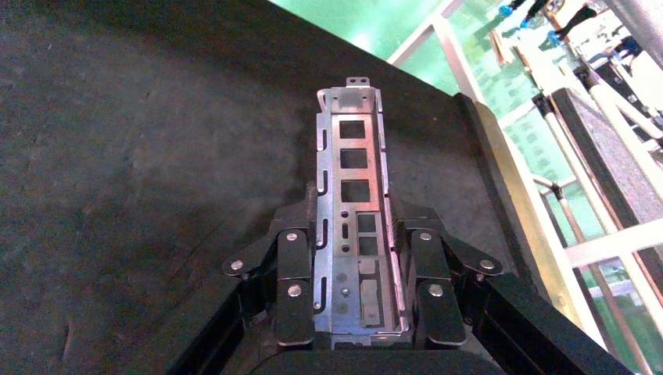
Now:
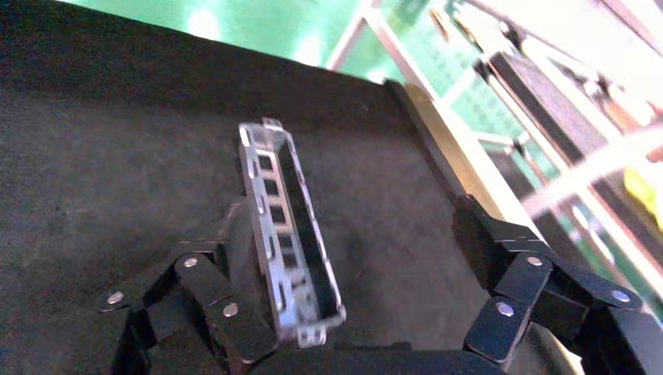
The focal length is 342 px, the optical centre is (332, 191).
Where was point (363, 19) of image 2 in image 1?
[430, 26]
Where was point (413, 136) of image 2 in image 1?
[477, 158]
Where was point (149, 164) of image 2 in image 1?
[221, 130]
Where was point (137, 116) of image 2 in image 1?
[217, 77]
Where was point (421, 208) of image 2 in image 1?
[476, 236]
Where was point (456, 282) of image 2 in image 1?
hidden
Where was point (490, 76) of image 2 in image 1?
[548, 111]
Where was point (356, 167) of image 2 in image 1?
[420, 179]
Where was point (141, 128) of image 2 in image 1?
[219, 91]
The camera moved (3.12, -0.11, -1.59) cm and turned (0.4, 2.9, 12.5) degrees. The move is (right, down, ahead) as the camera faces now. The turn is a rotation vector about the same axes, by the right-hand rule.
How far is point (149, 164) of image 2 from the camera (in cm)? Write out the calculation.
Same point in image 1: (221, 130)
Lens distortion: small
With the camera's turn undone = (221, 130) rotated by (-0.4, -2.9, -12.5) degrees = (191, 159)
Parallax in x = 191 - 149 = 42 px
Pixels from centre = 191 - 332 = -141 px
Depth = (focal length · move right - pixels from centre · move ahead) / parallax = (342 · 3.12 - (-141) · (-1.59)) / 42 = (1067.04 - 224.19) / 42 = 842.85 / 42 = 20.1 cm
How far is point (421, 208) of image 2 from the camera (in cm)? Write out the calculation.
Same point in image 1: (476, 236)
Lens distortion: small
With the camera's turn undone = (476, 236) rotated by (-0.4, -2.9, -12.5) degrees = (463, 208)
Parallax in x = 463 - 421 = 42 px
Pixels from centre = 463 - 332 = 131 px
Depth = (focal length · move right - pixels from centre · move ahead) / parallax = (342 · 3.12 - 131 · (-1.59)) / 42 = (1067.04 - (-208.29)) / 42 = 1275.33 / 42 = 30.4 cm
